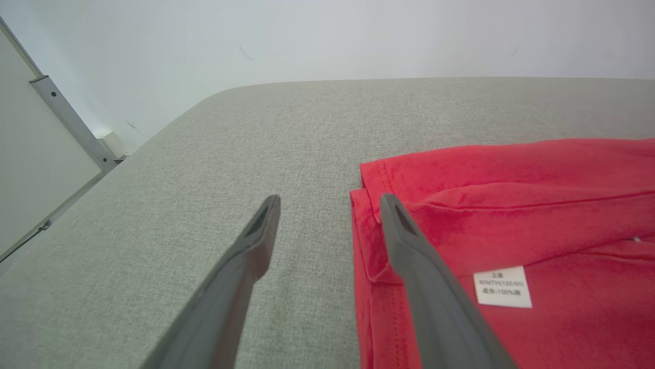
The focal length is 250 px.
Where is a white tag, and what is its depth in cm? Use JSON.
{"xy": [501, 285], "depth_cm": 13.1}
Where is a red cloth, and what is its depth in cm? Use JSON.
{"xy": [542, 205], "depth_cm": 15.2}
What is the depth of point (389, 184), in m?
0.178
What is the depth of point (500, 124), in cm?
24.0
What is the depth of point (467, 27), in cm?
48.7
